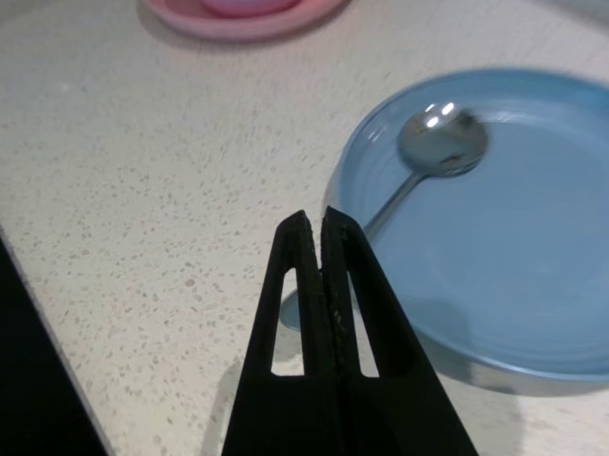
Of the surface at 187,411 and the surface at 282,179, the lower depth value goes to the surface at 187,411.
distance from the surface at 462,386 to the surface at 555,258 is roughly 88 millimetres
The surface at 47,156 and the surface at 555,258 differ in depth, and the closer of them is the surface at 555,258.
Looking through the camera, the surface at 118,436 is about 223 millimetres away.
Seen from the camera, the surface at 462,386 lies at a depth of 234 millimetres.
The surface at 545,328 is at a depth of 247 millimetres.
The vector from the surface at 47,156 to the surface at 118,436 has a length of 208 millimetres.
